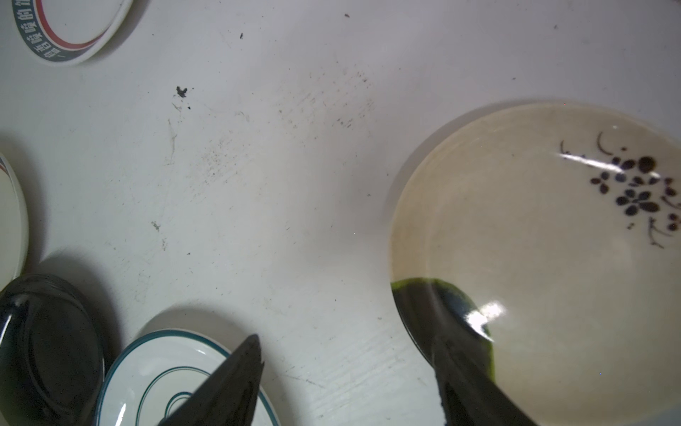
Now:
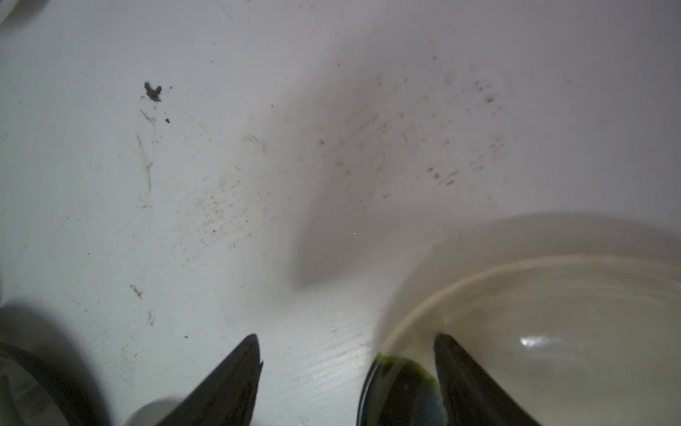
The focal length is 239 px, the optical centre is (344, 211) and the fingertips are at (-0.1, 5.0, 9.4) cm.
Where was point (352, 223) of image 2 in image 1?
[297, 156]
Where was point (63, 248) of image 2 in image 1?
[104, 203]
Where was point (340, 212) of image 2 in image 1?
[291, 150]
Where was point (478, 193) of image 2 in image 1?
[363, 129]
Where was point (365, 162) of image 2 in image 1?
[304, 119]
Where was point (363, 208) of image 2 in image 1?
[303, 146]
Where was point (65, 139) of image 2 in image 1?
[118, 126]
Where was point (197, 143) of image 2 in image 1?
[206, 120]
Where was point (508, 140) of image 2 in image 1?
[375, 99]
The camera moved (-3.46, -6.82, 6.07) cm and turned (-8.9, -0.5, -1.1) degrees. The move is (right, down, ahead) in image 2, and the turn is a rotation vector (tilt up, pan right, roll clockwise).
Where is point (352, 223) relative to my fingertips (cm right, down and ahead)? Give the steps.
Match in image 1: (297, 156)
Lens distortion: small
Without the rotation = (297, 156) rotated by (8.9, 0.5, 1.1) degrees = (298, 114)
Parallax in y = 114 - 223 = -109 px
Pixels from centre = 114 - 211 = -97 px
Depth = (focal length · move down - pixels from centre · move ahead) / parallax = (239 · (-6.82) - (-97) · 6.07) / (-109) = (-1629.98 - (-588.79)) / (-109) = -1041.19 / (-109) = 9.6 cm
Right of the camera = (x - centre x) · depth / focal length = (352 - 344) · 9.6 / 239 = 0.3 cm
Down from the camera = (y - centre y) · depth / focal length = (223 - 211) · 9.6 / 239 = 0.5 cm
From the fingertips = (right, down, depth) - fingertips = (0.3, 0.5, 9.6) - (-0.1, 5.0, 9.4) = (0.4, -4.5, 0.2) cm
Is that point where the fingertips would close? no
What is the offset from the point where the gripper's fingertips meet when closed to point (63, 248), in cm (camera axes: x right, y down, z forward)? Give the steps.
Match in image 1: (104, 203)
Lens distortion: small
Without the rotation = (104, 203) rotated by (8.9, 0.5, 1.1) degrees = (104, 161)
Parallax in y = 161 - 248 = -87 px
Pixels from centre = 161 - 211 = -50 px
Depth = (focal length · move down - pixels from centre · move ahead) / parallax = (239 · (-6.82) - (-50) · 6.07) / (-87) = (-1629.98 - (-303.5)) / (-87) = -1326.48 / (-87) = 15.2 cm
Right of the camera ≈ -18.0 cm
Down from the camera ≈ 2.2 cm
From the fingertips = (right, down, depth) - fingertips = (-18.0, 2.2, 15.2) - (-0.1, 5.0, 9.4) = (-17.9, -2.8, 5.8) cm
Is that point where the fingertips would close? no
